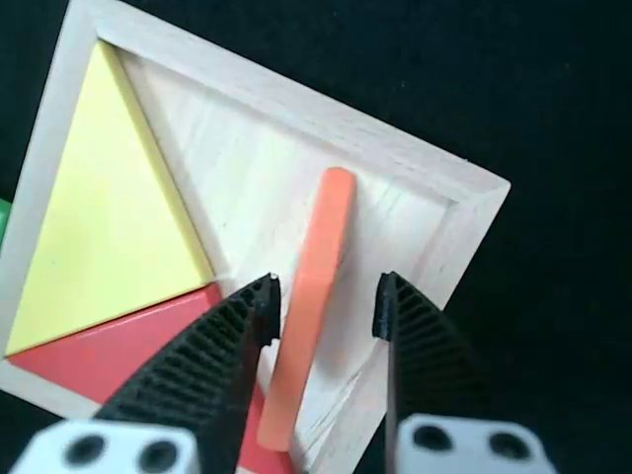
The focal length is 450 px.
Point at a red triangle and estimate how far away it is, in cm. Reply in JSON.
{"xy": [129, 350], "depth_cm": 14.3}
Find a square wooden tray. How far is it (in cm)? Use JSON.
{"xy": [297, 111], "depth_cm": 12.5}
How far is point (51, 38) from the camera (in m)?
0.128
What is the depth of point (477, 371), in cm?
9.1
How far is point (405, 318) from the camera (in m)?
0.106
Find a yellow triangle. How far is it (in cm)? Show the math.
Location: (110, 218)
Edge pixels: (50, 197), (197, 240)
Size in the image = √((197 - 50)² + (240 - 197)²) = 153 px
True size ≈ 4.5 cm
Depth = focal length · true size / size in the image = 450 · 4.5 / 153 = 13.2 cm
